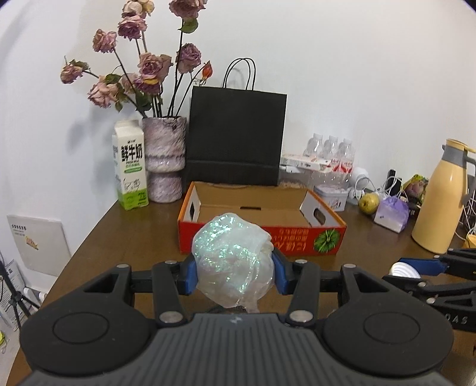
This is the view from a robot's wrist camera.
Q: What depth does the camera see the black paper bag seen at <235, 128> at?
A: about 0.565 metres
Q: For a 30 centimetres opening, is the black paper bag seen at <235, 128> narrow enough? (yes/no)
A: yes
